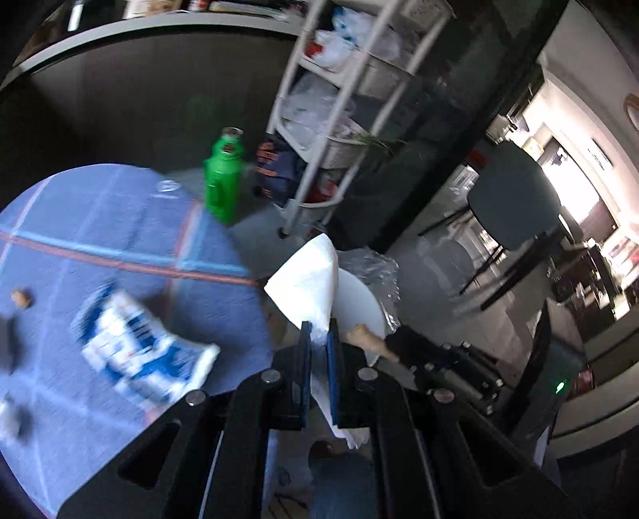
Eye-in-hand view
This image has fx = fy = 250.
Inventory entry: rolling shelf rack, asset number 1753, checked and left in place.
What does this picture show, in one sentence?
A black gripper holds a white paper or cloth near a round table, with a shelf rack, a bottle and a chair in the room behind.

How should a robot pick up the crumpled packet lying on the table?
Grip it gently by an edge so that it doesn't get crushed or spill anything left inside.

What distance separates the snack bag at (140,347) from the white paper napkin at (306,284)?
Looks like 0.139 m.

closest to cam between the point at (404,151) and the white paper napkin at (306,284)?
Going with the white paper napkin at (306,284).

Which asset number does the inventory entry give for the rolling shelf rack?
Asset number 1753

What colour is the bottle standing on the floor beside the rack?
Bright green

